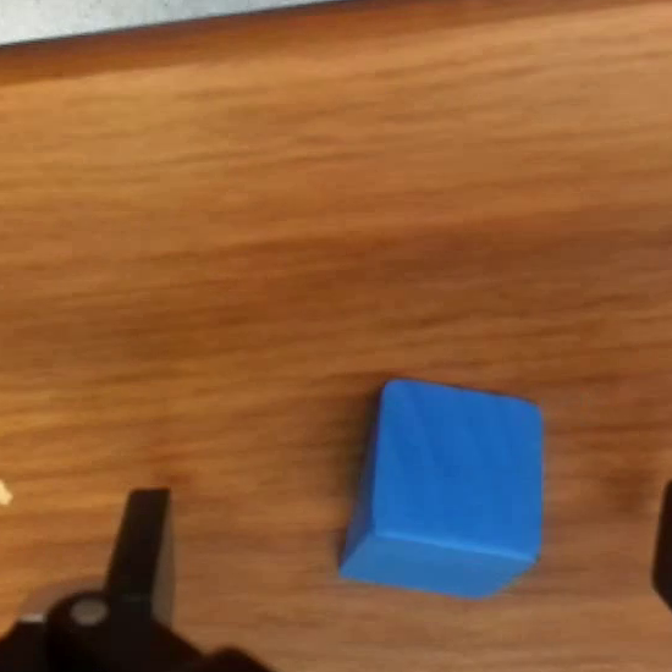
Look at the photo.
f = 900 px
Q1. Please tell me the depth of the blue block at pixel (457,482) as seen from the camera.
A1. 156 millimetres

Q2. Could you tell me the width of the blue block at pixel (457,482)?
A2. 31 millimetres

